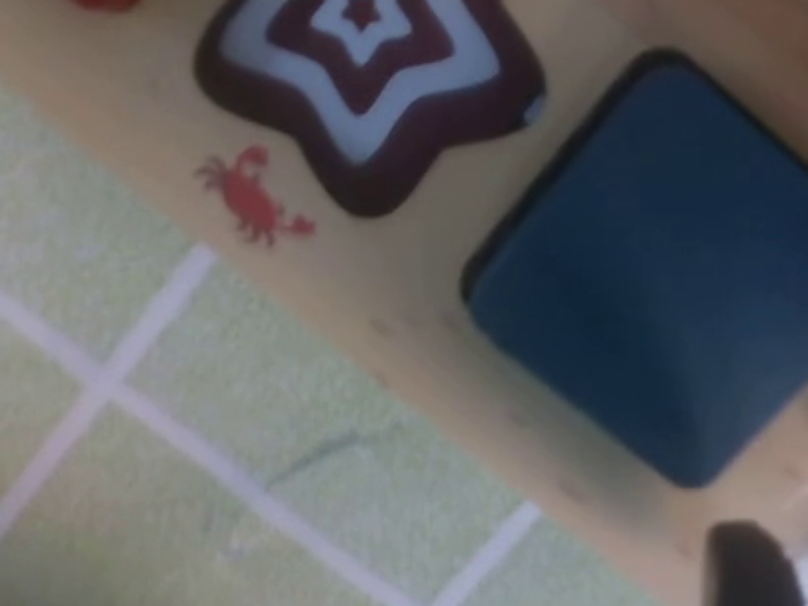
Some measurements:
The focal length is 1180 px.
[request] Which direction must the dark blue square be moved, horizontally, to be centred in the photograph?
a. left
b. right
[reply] a
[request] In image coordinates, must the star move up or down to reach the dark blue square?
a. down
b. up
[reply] a
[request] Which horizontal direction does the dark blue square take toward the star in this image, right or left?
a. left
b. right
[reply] a
